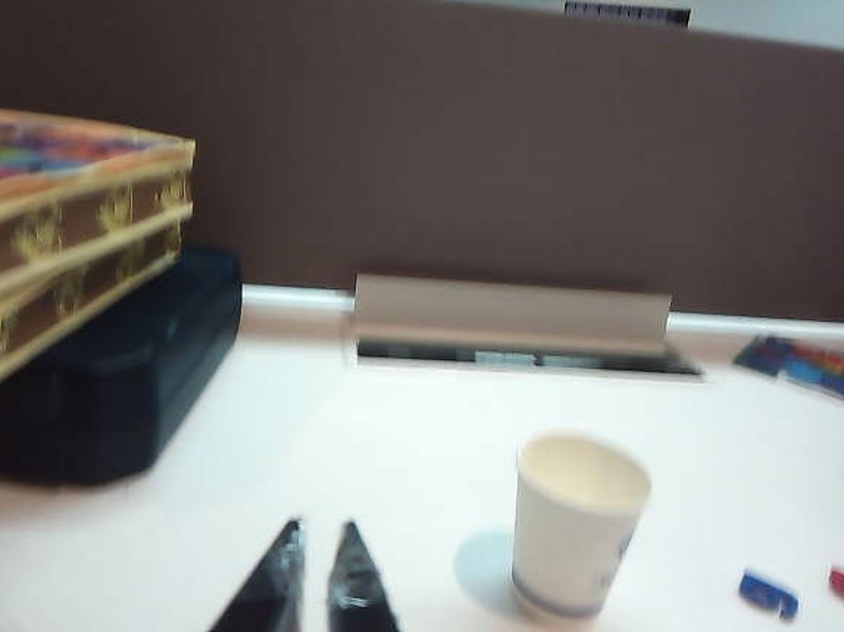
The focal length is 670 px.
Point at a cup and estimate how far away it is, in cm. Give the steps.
Position in the image: (574, 513)
Endpoints: (514, 525), (633, 531)
Size in pixels = sqrt((633 - 514)^2 + (531 - 525)^2) = 119 px
True size: about 6.2 cm
Depth = focal length * true size / size in pixels = 670 * 6.2 / 119 = 34.9 cm
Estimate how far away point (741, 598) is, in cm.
40.6
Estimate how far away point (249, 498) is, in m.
0.445
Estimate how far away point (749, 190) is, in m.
0.775
